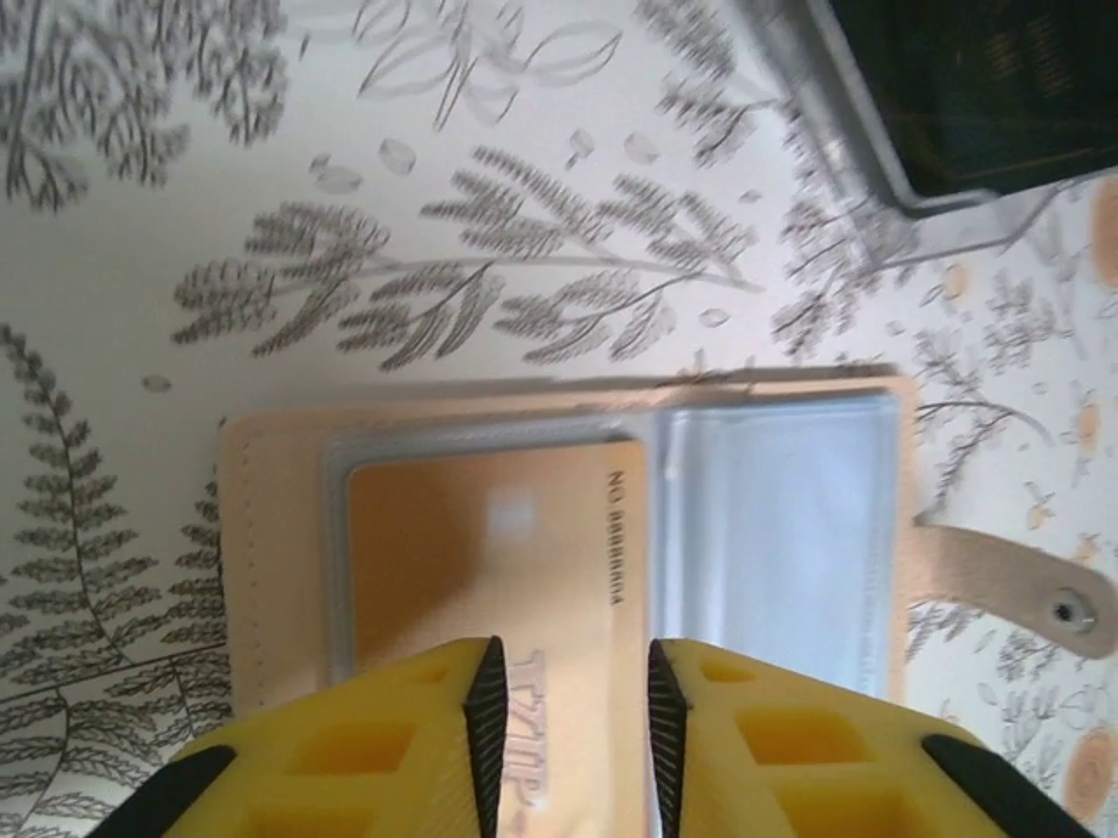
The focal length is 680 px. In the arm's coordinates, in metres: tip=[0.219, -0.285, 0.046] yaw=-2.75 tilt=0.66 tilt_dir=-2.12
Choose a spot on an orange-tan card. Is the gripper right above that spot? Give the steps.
Orange-tan card: at (489, 561)
Spot straight below the gripper: (506, 619)
Gap right in the picture ≈ -0.002 m
Gap up in the picture ≈ 0.010 m
Picture right, in the arm's axes = (cos(yaw), sin(yaw)) = (cos(-2.75), sin(-2.75)) = (-0.924, -0.382)
Picture up, in the arm's axes = (-sin(yaw), cos(yaw)) = (0.382, -0.924)
Move = gap right × picture right + gap up × picture up = -0.002 × (-0.924, -0.382) + 0.010 × (0.382, -0.924) = (0.006, -0.008) m
Target = tip + move = (0.219, -0.285) + (0.006, -0.008) = (0.225, -0.293) m
Distance to move = √(0.006² + (-0.008)²) = 0.010 m
Lined up (within 0.02 m)? 0.010 < 0.02, so yes
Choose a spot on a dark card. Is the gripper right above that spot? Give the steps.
Dark card: at (980, 88)
Spot straight below the gripper: (506, 619)
Gap right in the picture ≈ 0.098 m
Gap up in the picture ≈ 0.095 m
Picture right, in the arm's axes = (cos(yaw), sin(yaw)) = (cos(-2.75), sin(-2.75)) = (-0.924, -0.382)
Picture up, in the arm's axes = (-sin(yaw), cos(yaw)) = (0.382, -0.924)
Move = gap right × picture right + gap up × picture up = 0.098 × (-0.924, -0.382) + 0.095 × (0.382, -0.924) = (-0.054, -0.125) m
Target = tip + move = (0.219, -0.285) + (-0.054, -0.125) = (0.165, -0.410) m
Distance to move = √((-0.054)² + (-0.125)²) = 0.136 m
Lined up (within 0.02 m)? 0.136 ≥ 0.02, so no
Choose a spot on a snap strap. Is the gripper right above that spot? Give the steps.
Snap strap: at (1066, 610)
Spot straight below the gripper: (506, 619)
Gap right in the picture ≈ 0.131 m
Gap up in the picture ≈ -0.018 m
Picture right, in the arm's axes = (cos(yaw), sin(yaw)) = (cos(-2.75), sin(-2.75)) = (-0.924, -0.382)
Picture up, in the arm's axes = (-sin(yaw), cos(yaw)) = (0.382, -0.924)
Move = gap right × picture right + gap up × picture up = 0.131 × (-0.924, -0.382) + (-0.018) × (0.382, -0.924) = (-0.128, -0.033) m
Target = tip + move = (0.219, -0.285) + (-0.128, -0.033) = (0.091, -0.318) m
Distance to move = √((-0.128)² + (-0.033)²) = 0.132 m
Lined up (within 0.02 m)? 0.132 ≥ 0.02, so no
